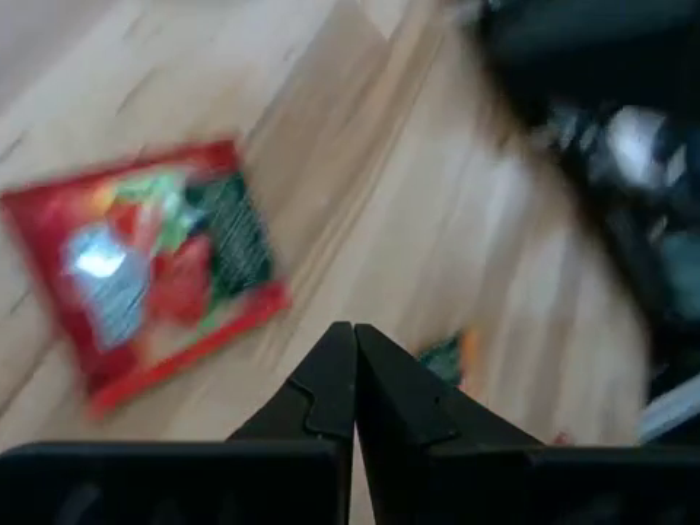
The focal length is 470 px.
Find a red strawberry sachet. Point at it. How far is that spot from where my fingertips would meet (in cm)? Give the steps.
Where the fingertips would meet: at (360, 349), depth ~ 11.0 cm
Red strawberry sachet: at (140, 232), depth ~ 14.6 cm
Forward = object depth - fingertip depth = 14.6 - 11.0 = 3.6 cm
Right of the fingertips ~ -6.5 cm
Down from the fingertips ~ -3.0 cm
Straight-line distance = sqrt(forward**2 + right**2 + down**2) = sqrt(3.6**2 + (-6.5)**2 + (-3.0)**2) = 8.0 cm
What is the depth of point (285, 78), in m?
0.19
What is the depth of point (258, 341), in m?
0.17
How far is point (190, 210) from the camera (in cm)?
15.8
